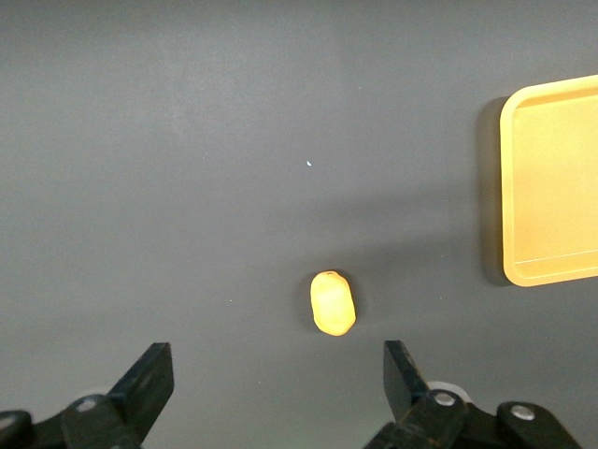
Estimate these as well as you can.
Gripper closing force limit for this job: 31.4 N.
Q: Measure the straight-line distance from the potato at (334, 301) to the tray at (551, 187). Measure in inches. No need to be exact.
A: 13
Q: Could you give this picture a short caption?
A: A black two-fingered gripper hovers over a grey surface during a tabletop task.
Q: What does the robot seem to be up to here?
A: It seems to be getting ready to pick something up from the grey surface.
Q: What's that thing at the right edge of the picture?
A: It looks like a shallow tray with rounded corners, partly out of view.
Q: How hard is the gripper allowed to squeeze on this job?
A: Up to 31.4 N
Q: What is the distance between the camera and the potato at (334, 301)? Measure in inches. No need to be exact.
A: 18
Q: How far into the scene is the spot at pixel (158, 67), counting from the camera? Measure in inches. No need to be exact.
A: 17
